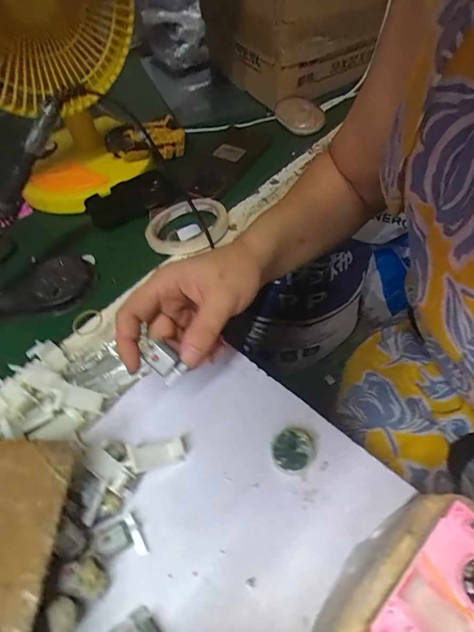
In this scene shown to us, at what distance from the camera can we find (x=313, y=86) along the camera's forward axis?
605 millimetres

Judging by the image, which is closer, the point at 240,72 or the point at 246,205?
the point at 246,205

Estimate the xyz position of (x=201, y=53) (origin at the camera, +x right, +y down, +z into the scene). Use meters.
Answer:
(-0.071, -0.522, 0.746)

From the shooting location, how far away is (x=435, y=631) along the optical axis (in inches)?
8.69

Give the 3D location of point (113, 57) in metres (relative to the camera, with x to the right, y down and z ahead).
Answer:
(-0.145, -0.303, 0.441)

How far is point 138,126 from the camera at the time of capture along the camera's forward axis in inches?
21.41

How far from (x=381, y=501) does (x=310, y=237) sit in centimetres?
23.9

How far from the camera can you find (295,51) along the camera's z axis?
0.539m

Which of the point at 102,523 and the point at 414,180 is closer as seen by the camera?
the point at 414,180

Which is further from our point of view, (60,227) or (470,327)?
(60,227)

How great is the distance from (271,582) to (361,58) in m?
0.724

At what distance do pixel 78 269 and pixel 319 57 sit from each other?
0.479 meters

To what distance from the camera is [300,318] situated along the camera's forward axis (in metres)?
0.767

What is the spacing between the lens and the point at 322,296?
715 millimetres

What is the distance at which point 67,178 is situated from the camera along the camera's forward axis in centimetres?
51.6

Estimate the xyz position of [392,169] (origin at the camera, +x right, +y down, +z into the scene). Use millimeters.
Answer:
(112, -106, 271)

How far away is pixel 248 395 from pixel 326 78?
546mm

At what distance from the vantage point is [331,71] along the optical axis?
60.3 centimetres

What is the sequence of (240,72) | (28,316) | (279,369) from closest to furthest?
(28,316), (240,72), (279,369)

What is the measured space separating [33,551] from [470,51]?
1.235 feet

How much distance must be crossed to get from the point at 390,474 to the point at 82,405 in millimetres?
261

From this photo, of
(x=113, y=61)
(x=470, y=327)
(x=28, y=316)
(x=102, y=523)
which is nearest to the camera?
(x=470, y=327)

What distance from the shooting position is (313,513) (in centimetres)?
28.6
